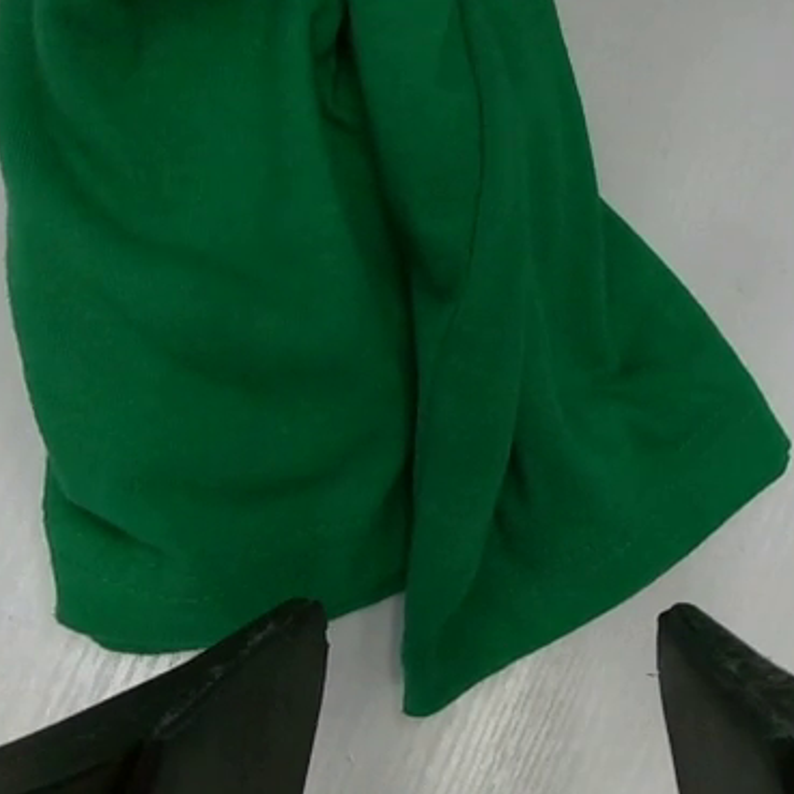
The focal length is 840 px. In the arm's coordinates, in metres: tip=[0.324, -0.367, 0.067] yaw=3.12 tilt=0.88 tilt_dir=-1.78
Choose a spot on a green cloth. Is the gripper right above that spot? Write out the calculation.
Green cloth: at (356, 353)
Going straight down, the gripper lands at: (461, 593)
Gap right in the image ≈ -0.022 m
Gap up in the image ≈ 0.050 m
Image right, in the arm's axes = (cos(yaw), sin(yaw)) = (cos(3.12), sin(3.12)) = (-1.000, 0.022)
Image up, in the arm's axes = (-sin(yaw), cos(yaw)) = (-0.022, -1.000)
Move = gap right * image right + gap up * image up = -0.022 * (-1.000, 0.022) + 0.050 * (-0.022, -1.000) = (0.021, -0.050) m
New position = tip + move = (0.324, -0.367) + (0.021, -0.050) = (0.345, -0.417) m
Length of the move = sqrt(0.021^2 + (-0.050)^2) = 0.054 m
Lined up (within 0.02 m)? 0.054 >= 0.02, so no
